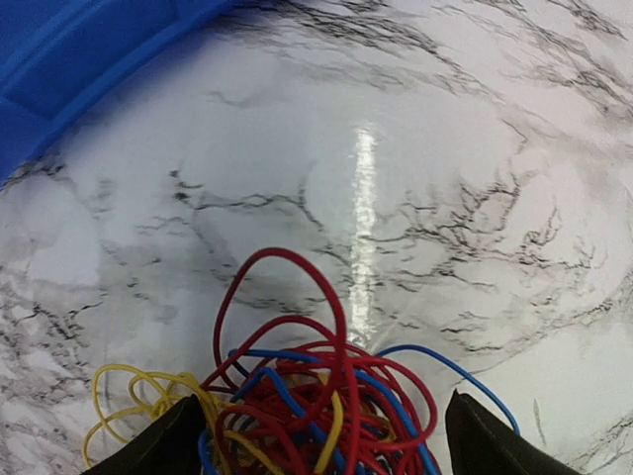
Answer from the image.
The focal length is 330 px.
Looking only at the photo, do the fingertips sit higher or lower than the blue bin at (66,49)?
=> lower
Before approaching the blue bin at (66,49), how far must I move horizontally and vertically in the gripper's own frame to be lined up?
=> left: 89 millimetres, up: 115 millimetres
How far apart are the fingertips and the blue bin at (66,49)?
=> about 150 millimetres
